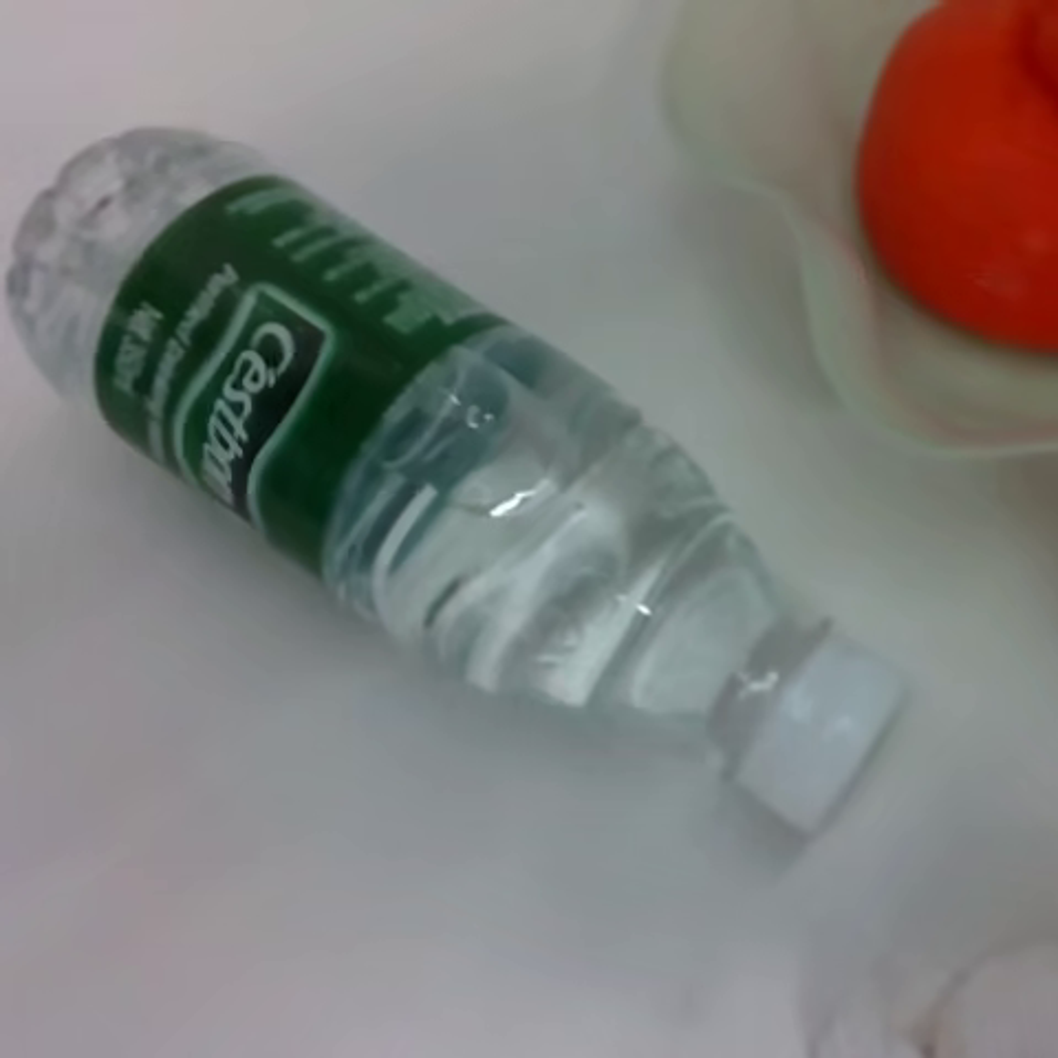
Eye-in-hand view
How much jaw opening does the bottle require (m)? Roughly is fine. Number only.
0.06
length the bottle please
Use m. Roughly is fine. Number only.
0.18
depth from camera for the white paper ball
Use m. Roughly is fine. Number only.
0.24
